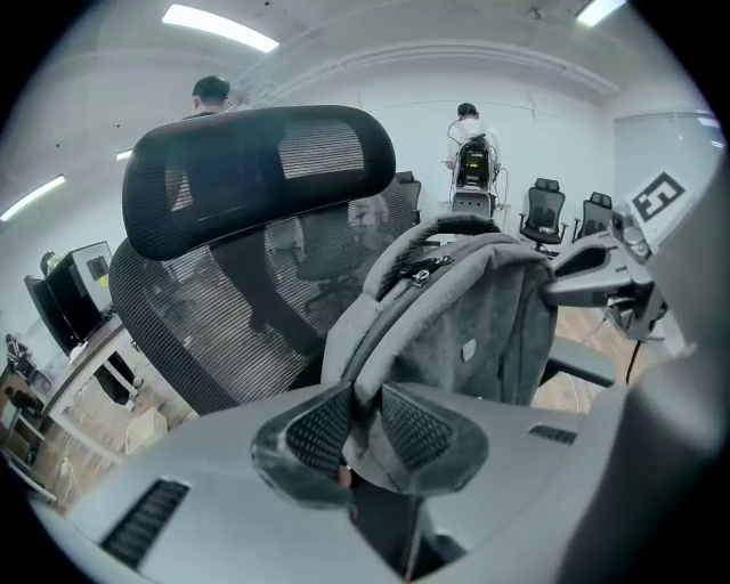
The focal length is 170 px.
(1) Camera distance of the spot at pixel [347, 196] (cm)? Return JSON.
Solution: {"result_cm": 26.6}
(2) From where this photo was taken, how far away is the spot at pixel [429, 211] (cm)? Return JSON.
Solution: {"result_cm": 246.2}
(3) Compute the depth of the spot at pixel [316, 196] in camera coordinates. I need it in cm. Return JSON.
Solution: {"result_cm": 23.7}
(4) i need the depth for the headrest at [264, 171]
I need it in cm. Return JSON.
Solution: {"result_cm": 17.8}
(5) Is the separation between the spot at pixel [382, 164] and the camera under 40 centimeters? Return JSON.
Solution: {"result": true}
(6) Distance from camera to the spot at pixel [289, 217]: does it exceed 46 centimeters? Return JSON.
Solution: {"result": false}
